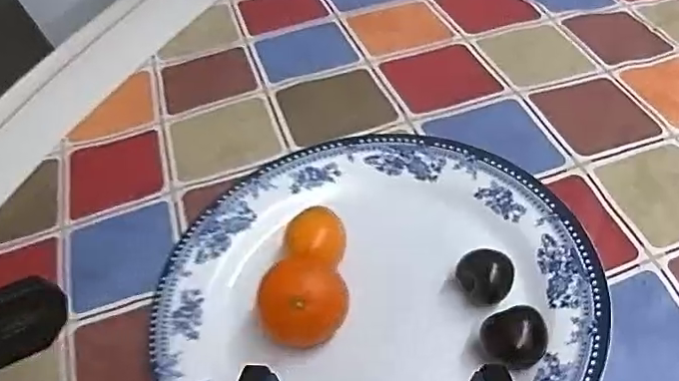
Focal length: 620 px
Tell me how far into the scene the orange at (301, 293) sits, measured from the camera. A rough figure will do. 26 centimeters
Hey, how wide's the orange at (301, 293)? A rough figure will do. 4 centimeters
